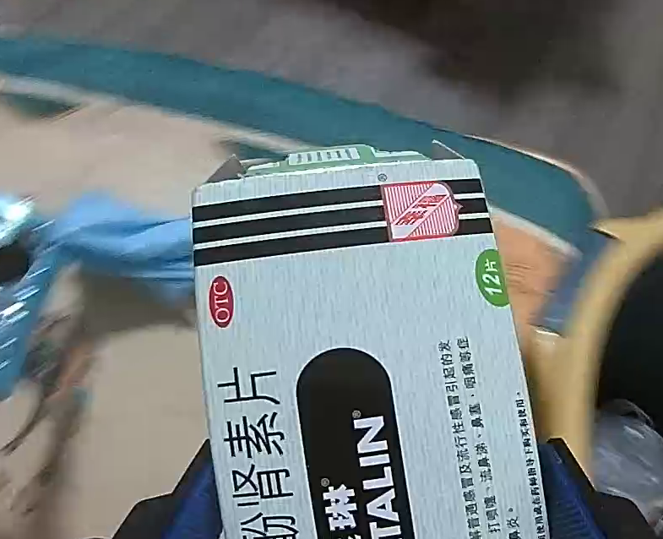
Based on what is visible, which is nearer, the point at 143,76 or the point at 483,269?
the point at 483,269

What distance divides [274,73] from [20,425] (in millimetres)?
536

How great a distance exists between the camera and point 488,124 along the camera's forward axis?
0.599m

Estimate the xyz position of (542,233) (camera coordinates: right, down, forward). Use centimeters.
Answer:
(10.6, -2.0, 24.8)

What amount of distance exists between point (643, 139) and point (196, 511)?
2.365 ft

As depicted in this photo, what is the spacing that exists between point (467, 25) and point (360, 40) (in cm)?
14.7

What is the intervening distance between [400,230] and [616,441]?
0.315 metres

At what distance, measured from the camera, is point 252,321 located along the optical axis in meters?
0.107

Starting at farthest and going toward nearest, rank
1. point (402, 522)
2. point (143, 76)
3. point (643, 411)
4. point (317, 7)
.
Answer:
point (317, 7) > point (643, 411) > point (143, 76) > point (402, 522)

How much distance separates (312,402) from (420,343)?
0.083 feet

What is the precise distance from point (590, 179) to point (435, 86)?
226mm

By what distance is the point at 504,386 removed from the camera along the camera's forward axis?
0.336 feet

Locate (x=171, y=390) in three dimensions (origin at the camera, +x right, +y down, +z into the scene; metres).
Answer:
(-0.073, 0.053, 0.222)

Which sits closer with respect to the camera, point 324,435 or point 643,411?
point 324,435

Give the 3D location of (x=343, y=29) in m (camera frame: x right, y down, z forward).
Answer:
(0.010, -0.339, 0.677)

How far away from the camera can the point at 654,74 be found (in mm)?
675

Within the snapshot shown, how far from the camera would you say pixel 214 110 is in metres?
0.284

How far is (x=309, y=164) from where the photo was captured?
12.4cm

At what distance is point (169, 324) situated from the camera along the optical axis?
9.33 inches

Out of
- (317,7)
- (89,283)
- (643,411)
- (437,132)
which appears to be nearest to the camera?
(89,283)

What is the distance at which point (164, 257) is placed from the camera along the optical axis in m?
0.223

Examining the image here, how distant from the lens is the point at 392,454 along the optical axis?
98 millimetres

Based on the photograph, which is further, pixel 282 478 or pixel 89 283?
pixel 89 283
